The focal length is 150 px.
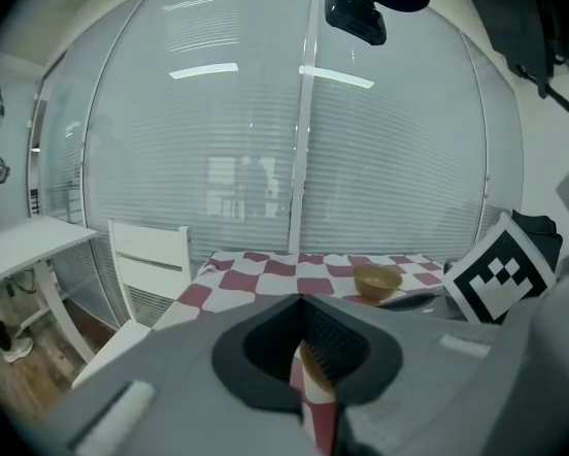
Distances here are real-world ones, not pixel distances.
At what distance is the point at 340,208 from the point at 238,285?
0.381 meters

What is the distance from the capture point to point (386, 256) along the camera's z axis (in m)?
0.508

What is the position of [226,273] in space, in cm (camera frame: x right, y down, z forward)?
(-14.0, 11.1, 36.1)

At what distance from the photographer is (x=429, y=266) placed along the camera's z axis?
16.16 inches

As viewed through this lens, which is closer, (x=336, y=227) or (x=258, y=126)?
(x=258, y=126)

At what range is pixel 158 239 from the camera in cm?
38.6

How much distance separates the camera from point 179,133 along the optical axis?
1.373 feet

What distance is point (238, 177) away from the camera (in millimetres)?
464

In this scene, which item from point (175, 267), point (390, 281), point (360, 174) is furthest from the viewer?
point (360, 174)

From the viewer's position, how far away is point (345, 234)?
0.517 m

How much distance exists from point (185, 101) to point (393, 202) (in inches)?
32.23

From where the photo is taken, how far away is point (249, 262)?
424mm

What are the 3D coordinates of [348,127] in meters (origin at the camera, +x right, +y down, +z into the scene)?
(0.206, -0.327, 0.420)

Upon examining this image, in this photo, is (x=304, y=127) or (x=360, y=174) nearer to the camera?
(x=304, y=127)

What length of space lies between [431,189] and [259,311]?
0.748 metres

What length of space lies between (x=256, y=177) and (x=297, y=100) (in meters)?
0.281

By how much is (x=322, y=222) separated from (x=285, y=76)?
0.501 metres

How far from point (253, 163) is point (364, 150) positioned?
36.7 centimetres

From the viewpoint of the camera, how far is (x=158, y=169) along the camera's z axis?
17.64 inches

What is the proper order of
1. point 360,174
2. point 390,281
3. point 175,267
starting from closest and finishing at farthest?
point 390,281 → point 175,267 → point 360,174

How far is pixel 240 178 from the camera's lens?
46.4cm

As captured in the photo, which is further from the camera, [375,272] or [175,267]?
[175,267]

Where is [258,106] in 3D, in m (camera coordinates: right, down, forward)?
(-0.089, -0.373, 0.402)
